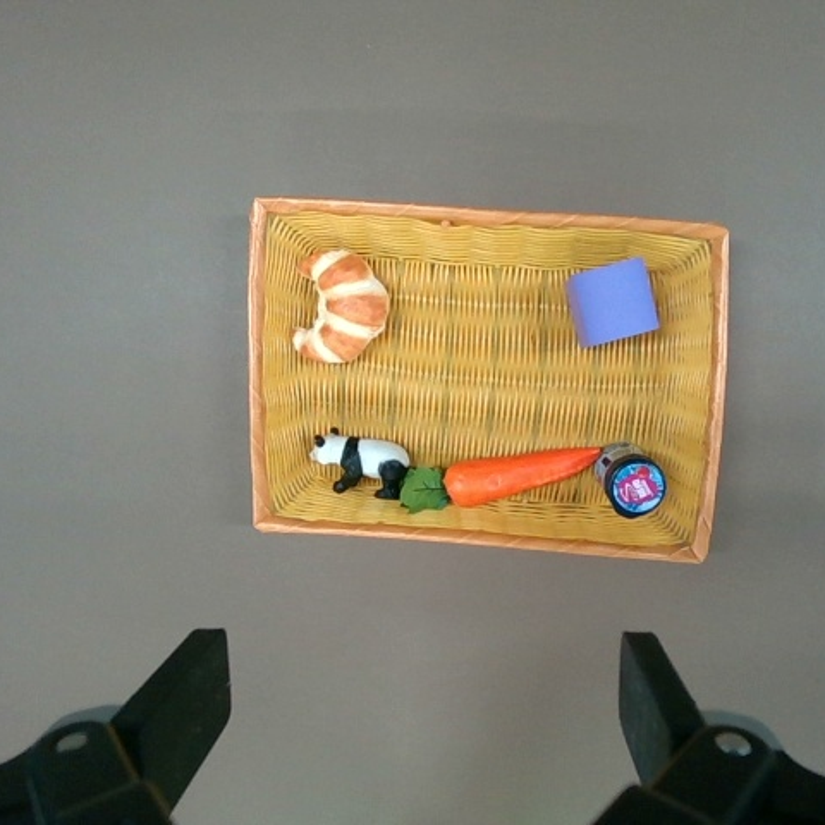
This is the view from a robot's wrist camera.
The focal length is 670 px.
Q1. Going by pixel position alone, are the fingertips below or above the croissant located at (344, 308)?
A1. In the photo, the fingertips are below the croissant located at (344, 308).

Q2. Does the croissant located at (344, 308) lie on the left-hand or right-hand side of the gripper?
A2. Left, as far as I can tell.

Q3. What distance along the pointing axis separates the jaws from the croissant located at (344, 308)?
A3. Roughly 413 mm ahead of the tips.

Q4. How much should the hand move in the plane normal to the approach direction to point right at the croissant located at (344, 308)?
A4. Go 93 mm left and 121 mm up.

